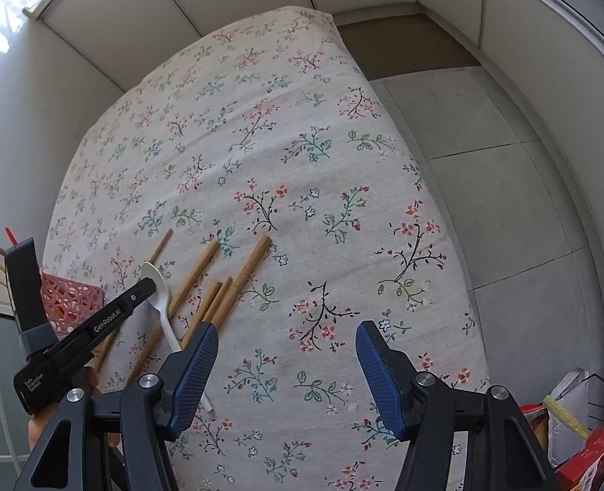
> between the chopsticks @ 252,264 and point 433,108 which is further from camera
point 433,108
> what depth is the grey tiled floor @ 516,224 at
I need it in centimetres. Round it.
45 cm
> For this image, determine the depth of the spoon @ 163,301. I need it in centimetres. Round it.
25 cm
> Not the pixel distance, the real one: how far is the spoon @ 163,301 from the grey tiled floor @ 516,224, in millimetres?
659 mm
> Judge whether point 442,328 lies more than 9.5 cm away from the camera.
yep
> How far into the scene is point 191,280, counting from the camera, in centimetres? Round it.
25 cm
